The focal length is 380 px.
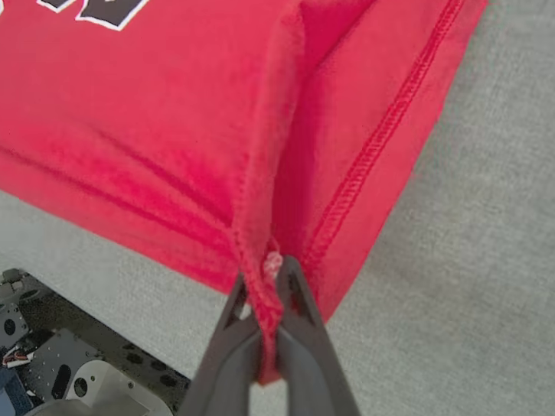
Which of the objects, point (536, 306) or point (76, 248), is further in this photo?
point (76, 248)

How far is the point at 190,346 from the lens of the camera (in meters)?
0.209

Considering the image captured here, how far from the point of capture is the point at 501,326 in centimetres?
17.0

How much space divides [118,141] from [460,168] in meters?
0.162

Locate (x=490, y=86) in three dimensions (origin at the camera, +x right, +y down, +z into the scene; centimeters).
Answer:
(9.8, -5.6, 17.7)

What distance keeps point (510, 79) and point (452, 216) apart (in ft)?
0.225

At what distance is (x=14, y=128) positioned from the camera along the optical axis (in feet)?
0.646

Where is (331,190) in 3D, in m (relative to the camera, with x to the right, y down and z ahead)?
(0.022, -0.007, 0.158)

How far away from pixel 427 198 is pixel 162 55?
14.8 cm

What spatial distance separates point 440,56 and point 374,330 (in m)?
0.129

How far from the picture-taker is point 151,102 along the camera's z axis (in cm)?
18.3

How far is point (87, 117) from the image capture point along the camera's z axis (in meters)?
0.189

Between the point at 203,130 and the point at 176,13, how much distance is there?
0.228 feet

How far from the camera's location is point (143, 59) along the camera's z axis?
0.625ft

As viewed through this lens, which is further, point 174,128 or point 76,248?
point 76,248

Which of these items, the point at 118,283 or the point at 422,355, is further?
the point at 118,283

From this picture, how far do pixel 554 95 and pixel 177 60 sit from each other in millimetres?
176

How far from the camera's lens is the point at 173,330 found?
8.36 inches

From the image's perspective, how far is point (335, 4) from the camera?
162 millimetres

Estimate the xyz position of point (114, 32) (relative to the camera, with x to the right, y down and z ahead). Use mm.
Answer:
(-88, -95, 199)

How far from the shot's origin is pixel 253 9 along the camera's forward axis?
0.180 metres
